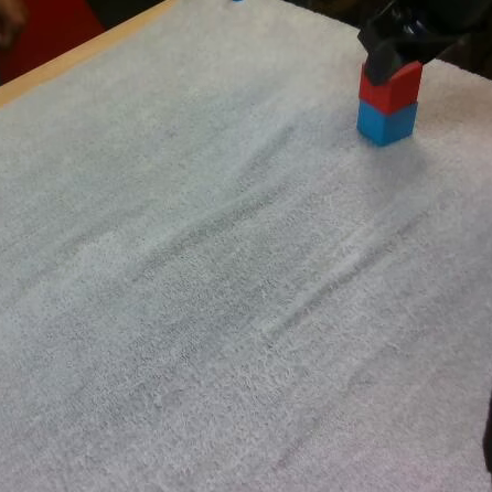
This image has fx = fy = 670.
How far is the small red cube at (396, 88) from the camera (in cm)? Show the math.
Real size ≈ 5.5 cm
Endpoints: (359, 91), (420, 87)
Size in pixels = √((420 − 359)² + (91 − 87)²) = 61 px
Depth = focal length × real size / size in pixels = 670 × 5.5 / 61 = 60.4 cm
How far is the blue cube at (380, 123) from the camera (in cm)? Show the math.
Real size ≈ 5.2 cm
Endpoints: (359, 123), (414, 125)
Size in pixels = √((414 − 359)² + (125 − 123)²) = 55 px
Depth = focal length × real size / size in pixels = 670 × 5.2 / 55 = 63.3 cm
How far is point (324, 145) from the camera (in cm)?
67.5
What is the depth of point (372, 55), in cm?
59.4
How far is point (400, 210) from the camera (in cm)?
60.2
